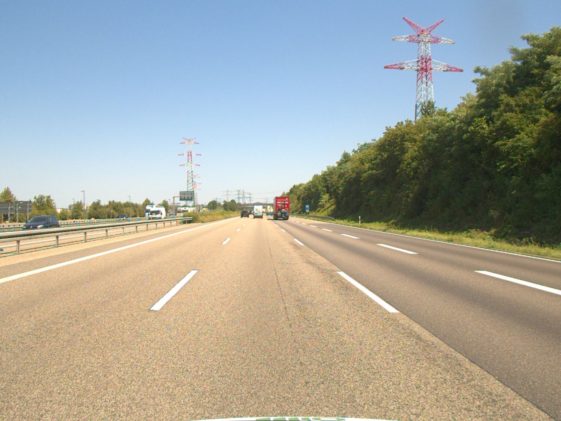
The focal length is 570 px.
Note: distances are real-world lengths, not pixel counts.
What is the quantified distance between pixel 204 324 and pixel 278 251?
1481cm

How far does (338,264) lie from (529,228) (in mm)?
16054

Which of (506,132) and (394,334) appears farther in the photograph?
(506,132)

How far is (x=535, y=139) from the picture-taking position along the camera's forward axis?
31413mm

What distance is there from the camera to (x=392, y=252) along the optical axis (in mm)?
21855

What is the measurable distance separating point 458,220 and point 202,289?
105 ft

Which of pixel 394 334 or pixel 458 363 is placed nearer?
pixel 458 363

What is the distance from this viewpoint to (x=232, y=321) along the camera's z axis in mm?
8151

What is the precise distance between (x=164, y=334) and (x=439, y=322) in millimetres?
3849

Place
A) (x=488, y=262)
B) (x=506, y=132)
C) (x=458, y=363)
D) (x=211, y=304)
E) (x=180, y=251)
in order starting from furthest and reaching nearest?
(x=506, y=132)
(x=180, y=251)
(x=488, y=262)
(x=211, y=304)
(x=458, y=363)

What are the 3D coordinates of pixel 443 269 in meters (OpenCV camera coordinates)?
(4.50, 1.54, 15.70)

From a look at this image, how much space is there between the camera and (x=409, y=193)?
53303 mm

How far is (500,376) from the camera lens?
547 centimetres

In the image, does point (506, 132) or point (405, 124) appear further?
point (405, 124)

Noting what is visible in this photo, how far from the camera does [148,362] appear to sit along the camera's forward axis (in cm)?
584

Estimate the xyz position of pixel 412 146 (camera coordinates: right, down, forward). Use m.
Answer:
(13.56, -6.25, 58.36)

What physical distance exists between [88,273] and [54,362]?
28.0 feet

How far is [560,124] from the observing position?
28.7m

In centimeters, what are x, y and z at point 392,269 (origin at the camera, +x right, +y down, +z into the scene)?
(309, 156, 1563)

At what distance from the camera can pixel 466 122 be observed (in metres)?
38.8

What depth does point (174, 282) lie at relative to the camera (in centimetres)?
1239

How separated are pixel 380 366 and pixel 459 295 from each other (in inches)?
212

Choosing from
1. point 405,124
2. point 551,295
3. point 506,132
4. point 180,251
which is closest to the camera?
point 551,295
